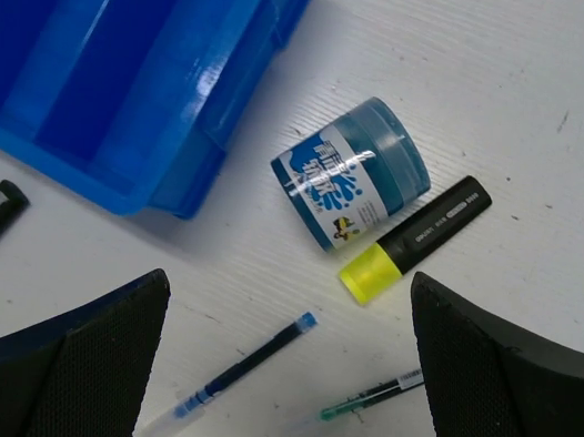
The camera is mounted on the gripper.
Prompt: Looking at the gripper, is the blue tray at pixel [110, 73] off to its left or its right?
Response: Left

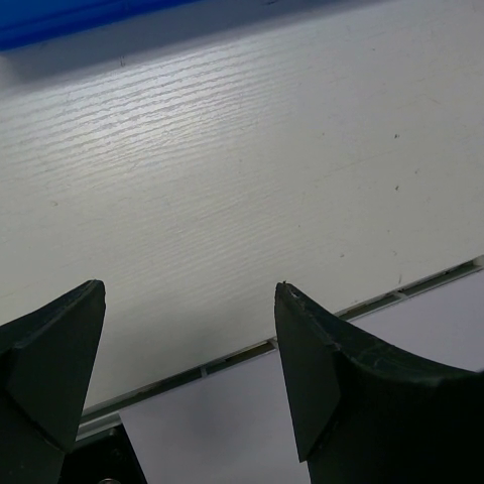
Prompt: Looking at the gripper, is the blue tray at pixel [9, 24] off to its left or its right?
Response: Left

